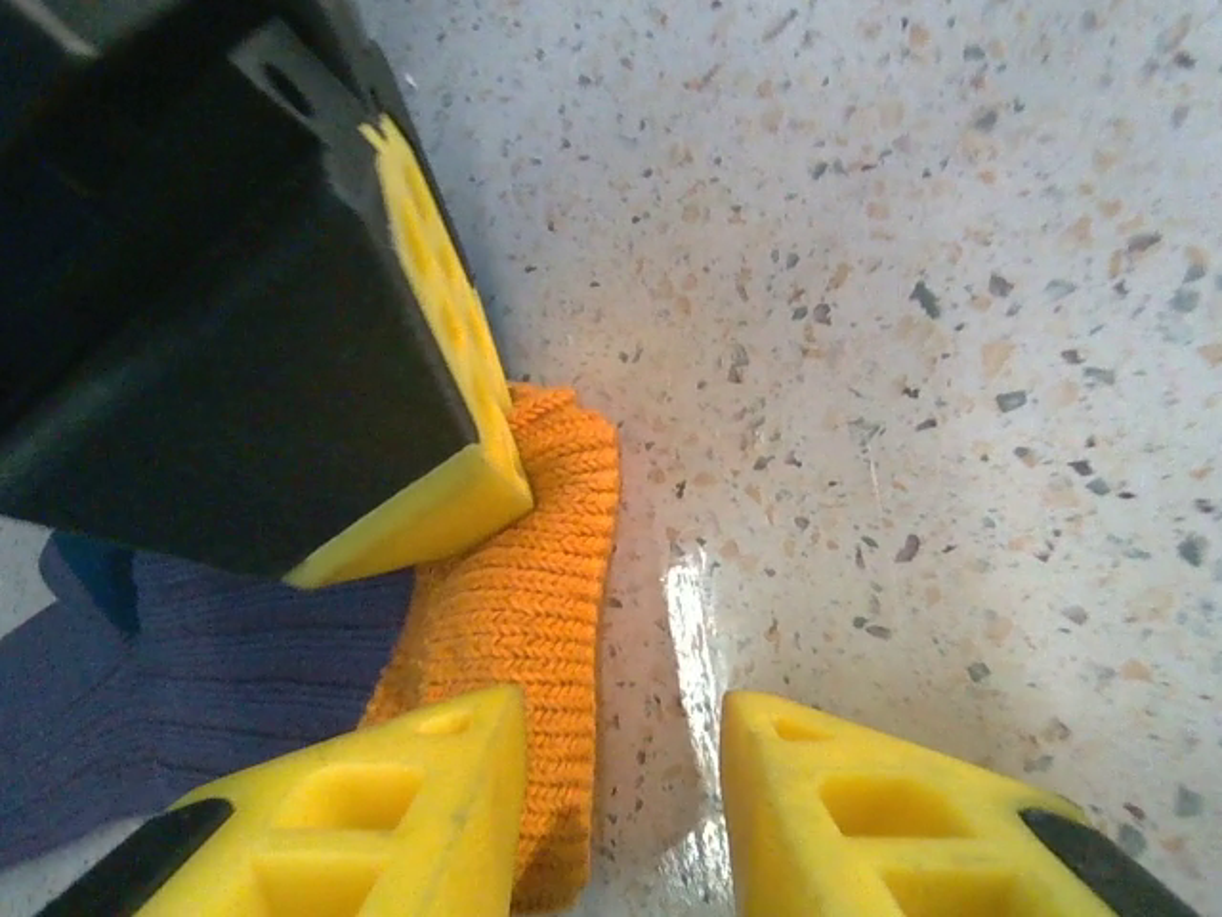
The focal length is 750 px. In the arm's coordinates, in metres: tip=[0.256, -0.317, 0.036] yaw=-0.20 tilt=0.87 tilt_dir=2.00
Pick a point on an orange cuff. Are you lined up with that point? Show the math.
Orange cuff: at (526, 595)
Where the gripper would land if lowered straight down: (711, 709)
Gap right in the image ≈ -0.021 m
Gap up in the image ≈ 0.016 m
Image right, in the arm's axes = (cos(yaw), sin(yaw)) = (cos(-0.20), sin(-0.20)) = (0.980, -0.199)
Image up, in the arm's axes = (-sin(yaw), cos(yaw)) = (0.199, 0.980)
Move = gap right · image right + gap up · image up = -0.021 · (0.980, -0.199) + 0.016 · (0.199, 0.980) = (-0.017, 0.020) m
Target = tip + move = (0.256, -0.317) + (-0.017, 0.020) = (0.239, -0.297) m
Length of the move = √((-0.017)² + 0.020²) = 0.026 m
Lined up (within 0.02 m)? 0.026 ≥ 0.02, so no
